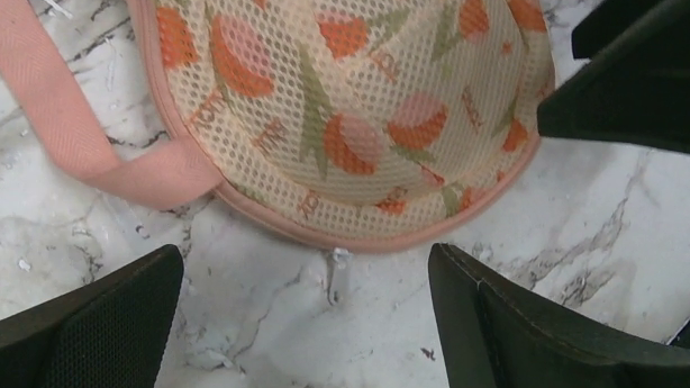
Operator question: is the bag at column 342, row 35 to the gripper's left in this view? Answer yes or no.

no

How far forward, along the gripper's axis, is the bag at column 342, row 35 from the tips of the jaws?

About 2.7 in, forward only.

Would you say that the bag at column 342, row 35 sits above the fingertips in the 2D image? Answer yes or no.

Yes.

